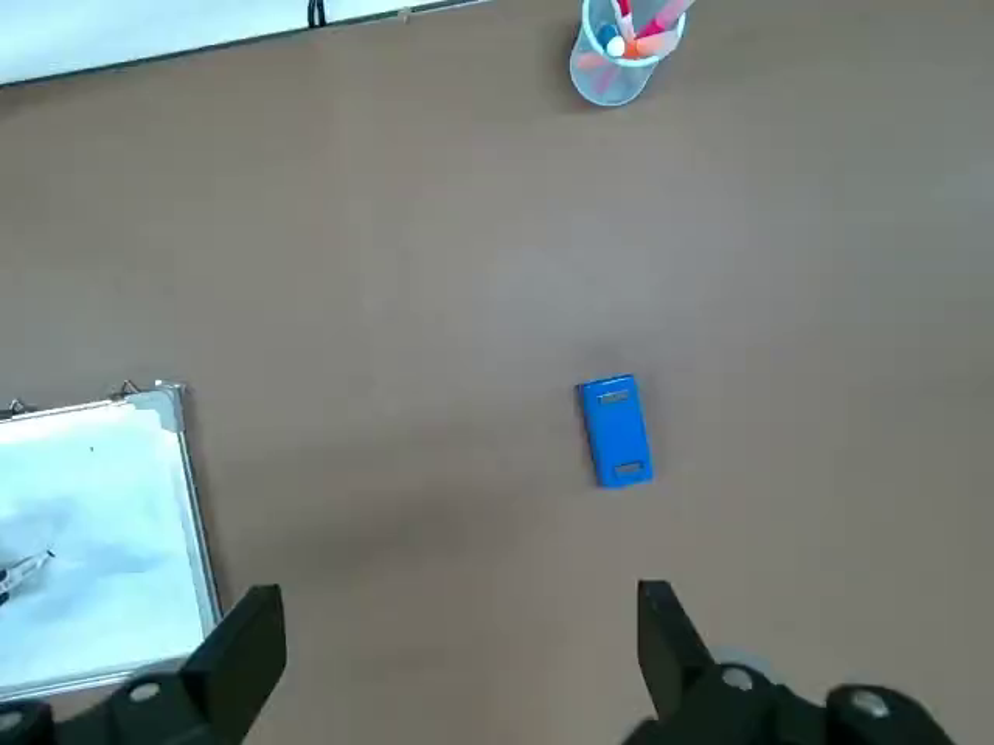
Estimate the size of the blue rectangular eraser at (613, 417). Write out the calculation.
Actual size ≈ 10.7 cm
Endpoints: (606, 379), (627, 484)
Size in the image = √((627 − 606)² + (484 − 379)²) = 107 px
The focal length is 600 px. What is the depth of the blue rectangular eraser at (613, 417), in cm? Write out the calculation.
Depth = focal length × actual size / size in the image = 600 × 10.7 / 107 = 60.0 cm
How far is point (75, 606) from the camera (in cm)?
62.6
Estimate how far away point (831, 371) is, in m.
0.62
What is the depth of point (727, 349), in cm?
62.3
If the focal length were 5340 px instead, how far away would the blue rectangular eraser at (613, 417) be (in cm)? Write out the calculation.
Depth = focal length × actual size / size in the image = 5340 × 10.7 / 107 = 534.0 cm
